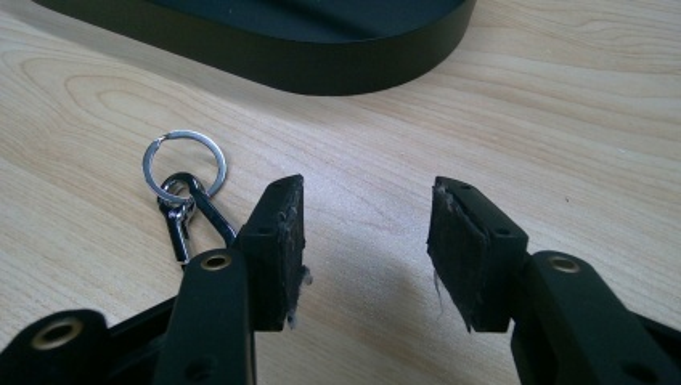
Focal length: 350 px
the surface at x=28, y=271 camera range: 12.3 cm
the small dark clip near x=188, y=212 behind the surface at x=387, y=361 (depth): 2.0 cm
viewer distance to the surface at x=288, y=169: 14.3 cm
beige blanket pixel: not visible
